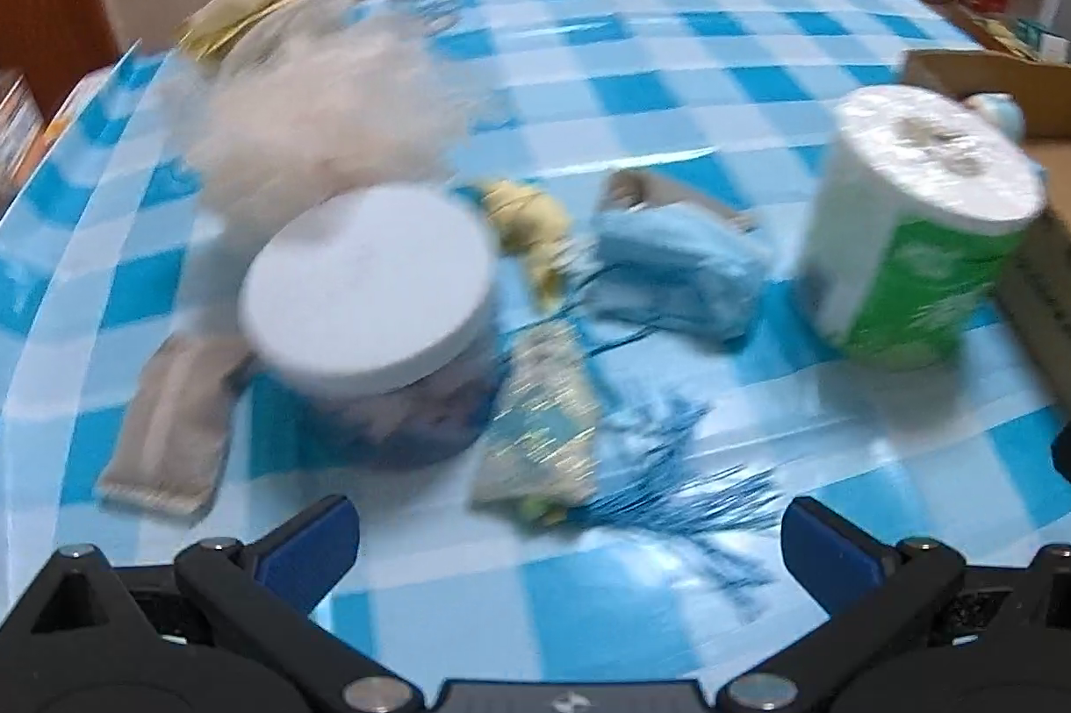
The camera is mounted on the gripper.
Q1. The blue face mask: how wide (centimeters)? Format: JSON
A1. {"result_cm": 8}

Q2. Estimate how far from the lens the grey cloth pouch at x=170, y=452 is. Measure in centimeters. Format: JSON
A2. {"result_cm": 24}

Q3. Work out how far the blue face mask is from the camera's viewpoint. Measure in centimeters. Format: JSON
A3. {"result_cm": 29}

Q4. I need the actual distance from the grey cloth pouch at x=170, y=452 to the blue face mask at x=672, y=267, not the on-screen one. Measure in centimeters. Format: JSON
A4. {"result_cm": 23}

